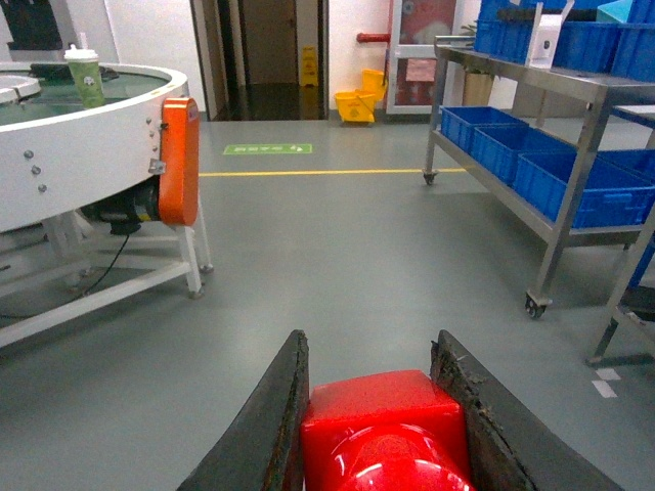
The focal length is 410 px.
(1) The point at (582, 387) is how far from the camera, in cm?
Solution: 140.5 centimetres
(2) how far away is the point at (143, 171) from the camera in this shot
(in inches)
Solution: 53.3 inches
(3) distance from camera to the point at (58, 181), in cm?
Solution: 110.5 centimetres
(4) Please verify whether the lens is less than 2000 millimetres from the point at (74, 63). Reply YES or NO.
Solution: YES
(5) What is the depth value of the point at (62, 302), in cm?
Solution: 174.2 centimetres
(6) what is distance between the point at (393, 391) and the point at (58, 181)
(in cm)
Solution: 128.6 centimetres
